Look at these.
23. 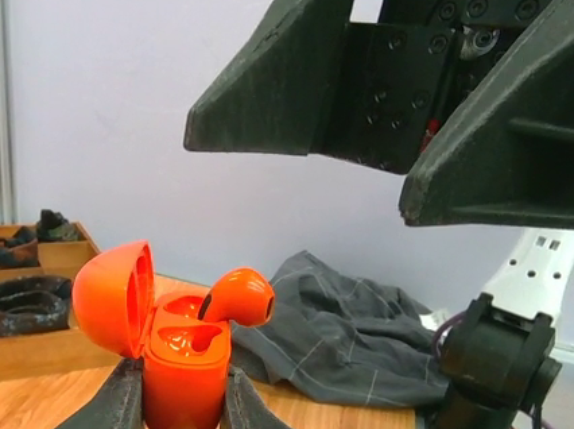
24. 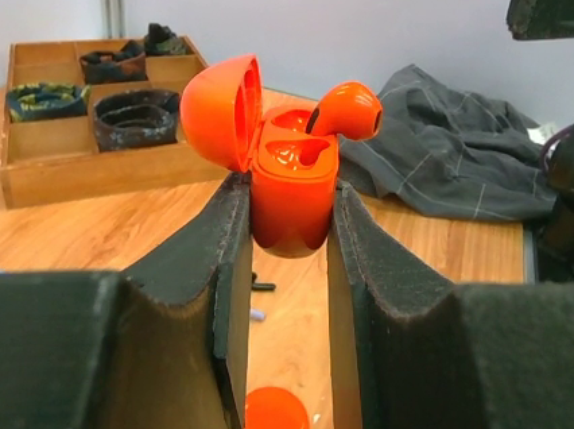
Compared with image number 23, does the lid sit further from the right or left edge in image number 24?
Left.
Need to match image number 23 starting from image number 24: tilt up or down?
Up.
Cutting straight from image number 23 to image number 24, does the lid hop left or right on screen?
Right.
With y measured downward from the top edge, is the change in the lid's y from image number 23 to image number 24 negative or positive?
Negative.
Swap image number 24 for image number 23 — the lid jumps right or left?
Left.
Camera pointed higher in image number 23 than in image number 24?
Yes.
